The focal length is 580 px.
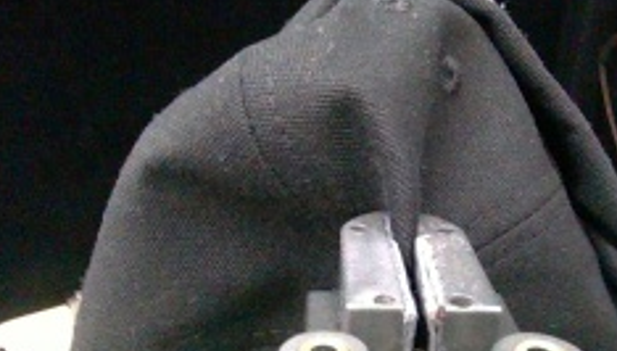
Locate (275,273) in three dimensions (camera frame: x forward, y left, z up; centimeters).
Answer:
(12.6, 0.7, -2.2)

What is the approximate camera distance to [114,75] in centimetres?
109.7

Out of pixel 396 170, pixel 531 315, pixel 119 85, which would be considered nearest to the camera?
pixel 396 170

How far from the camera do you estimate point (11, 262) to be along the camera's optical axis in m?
1.208

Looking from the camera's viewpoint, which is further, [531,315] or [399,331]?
[531,315]

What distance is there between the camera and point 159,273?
12.0cm

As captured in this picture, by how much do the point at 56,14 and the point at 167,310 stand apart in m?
1.028

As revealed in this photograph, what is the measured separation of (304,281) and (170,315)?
0.030m

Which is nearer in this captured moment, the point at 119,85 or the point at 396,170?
the point at 396,170

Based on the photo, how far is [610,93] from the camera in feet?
4.434

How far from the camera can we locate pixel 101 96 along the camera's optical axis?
1.109m

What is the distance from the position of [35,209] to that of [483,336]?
123.4cm

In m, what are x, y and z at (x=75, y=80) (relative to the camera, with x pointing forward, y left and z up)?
(1.081, 0.423, 0.171)

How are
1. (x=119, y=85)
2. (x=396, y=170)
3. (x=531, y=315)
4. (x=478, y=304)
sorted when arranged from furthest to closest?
(x=119, y=85)
(x=531, y=315)
(x=396, y=170)
(x=478, y=304)

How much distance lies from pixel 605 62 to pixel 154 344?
1442 mm

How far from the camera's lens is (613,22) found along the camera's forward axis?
1274 millimetres

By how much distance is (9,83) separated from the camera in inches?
41.31

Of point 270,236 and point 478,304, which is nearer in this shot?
point 478,304

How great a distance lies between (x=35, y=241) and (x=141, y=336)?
47.44 inches

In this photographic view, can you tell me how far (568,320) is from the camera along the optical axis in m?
0.142

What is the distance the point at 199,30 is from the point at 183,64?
0.237 ft

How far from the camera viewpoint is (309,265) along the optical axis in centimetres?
12.7

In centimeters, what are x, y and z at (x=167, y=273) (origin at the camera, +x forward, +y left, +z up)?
(12.0, 2.9, -2.0)
